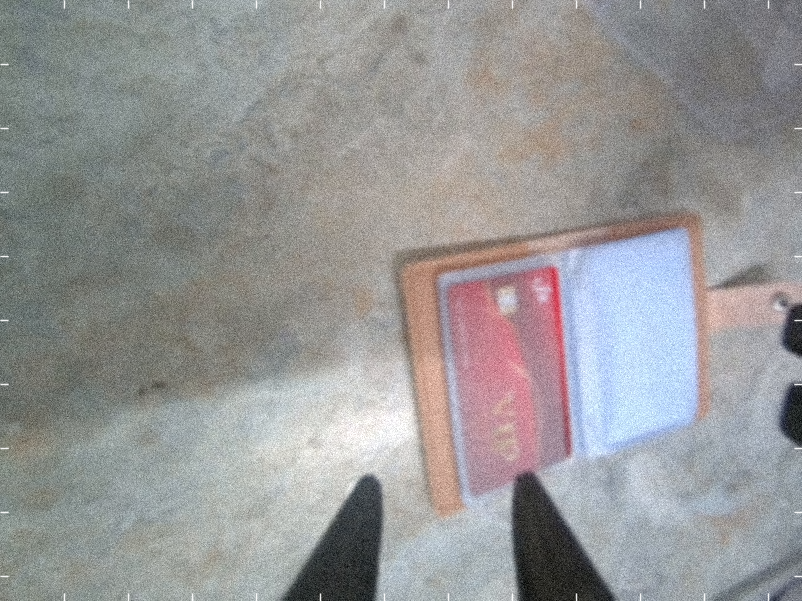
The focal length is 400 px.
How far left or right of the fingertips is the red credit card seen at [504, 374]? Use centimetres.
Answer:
Roughly 2.8 cm to the right for the red credit card seen at [504, 374].
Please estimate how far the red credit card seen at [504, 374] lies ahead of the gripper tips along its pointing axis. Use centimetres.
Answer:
Looks like 8.1 cm.
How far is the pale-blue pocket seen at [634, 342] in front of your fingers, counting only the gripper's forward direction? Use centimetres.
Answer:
Roughly 10.3 cm.
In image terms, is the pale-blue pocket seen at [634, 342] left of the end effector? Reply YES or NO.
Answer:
NO
